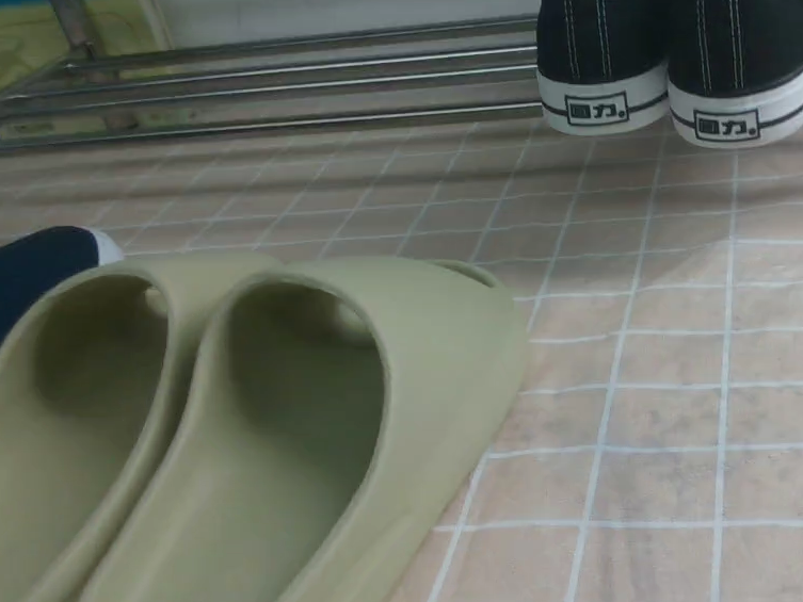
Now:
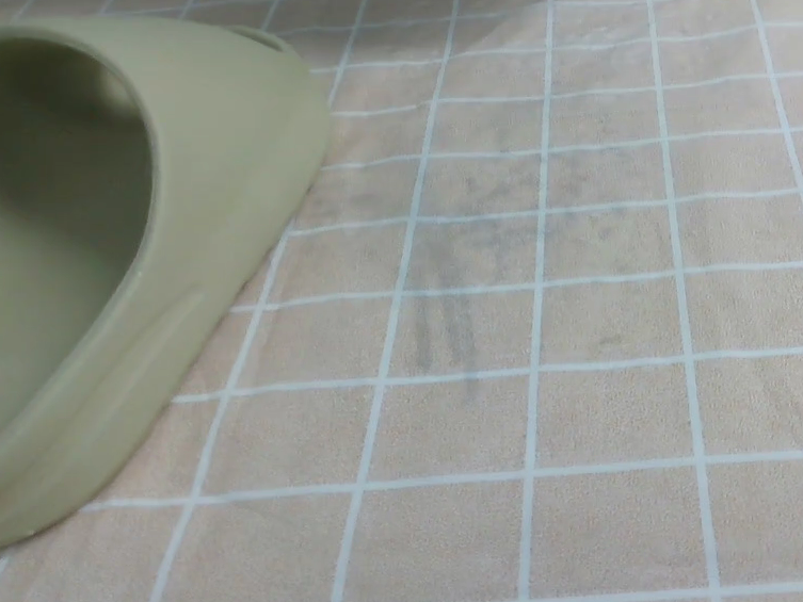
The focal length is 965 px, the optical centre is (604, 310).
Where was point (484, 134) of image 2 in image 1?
[668, 367]
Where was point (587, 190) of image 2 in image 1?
[766, 429]
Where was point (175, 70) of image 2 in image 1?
[407, 312]
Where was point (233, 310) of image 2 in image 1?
[435, 530]
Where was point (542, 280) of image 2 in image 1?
[721, 519]
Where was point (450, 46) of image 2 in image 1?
[638, 279]
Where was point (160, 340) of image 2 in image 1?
[374, 560]
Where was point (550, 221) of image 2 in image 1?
[730, 457]
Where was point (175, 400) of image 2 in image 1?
out of view
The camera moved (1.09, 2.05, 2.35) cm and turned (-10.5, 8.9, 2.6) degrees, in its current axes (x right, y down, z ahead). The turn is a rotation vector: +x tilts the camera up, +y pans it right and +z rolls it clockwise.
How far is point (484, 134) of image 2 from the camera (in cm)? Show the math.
Match in image 1: (668, 367)
Lens distortion: small
Corrected for the turn = (668, 367) rotated by (10.5, -8.9, -2.6) degrees = (516, 190)
Shift in y = 190 - 134 = 56 px
Pixels from centre = 190 - 310 = -120 px
Depth = (focal length · move down - pixels from centre · move ahead) / shift = (965 · 2.05 - (-120) · 2.35) / 56 = (1978.25 - (-282)) / 56 = 2260.25 / 56 = 40.4 cm
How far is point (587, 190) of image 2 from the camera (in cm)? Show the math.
Match in image 1: (766, 429)
Lens distortion: small
Corrected for the turn = (766, 429) rotated by (10.5, -8.9, -2.6) degrees = (615, 247)
Shift in y = 247 - 190 = 57 px
Pixels from centre = 247 - 310 = -63 px
Depth = (focal length · move down - pixels from centre · move ahead) / shift = (965 · 2.05 - (-63) · 2.35) / 57 = (1978.25 - (-148.05)) / 57 = 2126.3 / 57 = 37.3 cm
